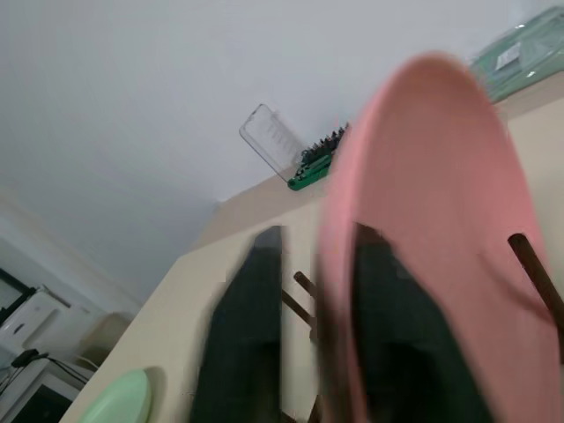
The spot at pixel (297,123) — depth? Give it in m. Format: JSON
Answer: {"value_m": 0.742}
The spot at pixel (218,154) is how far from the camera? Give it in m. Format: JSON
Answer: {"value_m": 0.860}
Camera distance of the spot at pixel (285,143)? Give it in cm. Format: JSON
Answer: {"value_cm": 76.8}
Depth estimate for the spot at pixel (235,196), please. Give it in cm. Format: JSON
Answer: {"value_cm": 94.4}
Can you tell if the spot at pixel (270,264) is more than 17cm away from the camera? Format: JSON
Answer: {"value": false}
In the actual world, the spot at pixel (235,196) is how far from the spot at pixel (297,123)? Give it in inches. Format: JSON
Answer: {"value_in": 11.6}
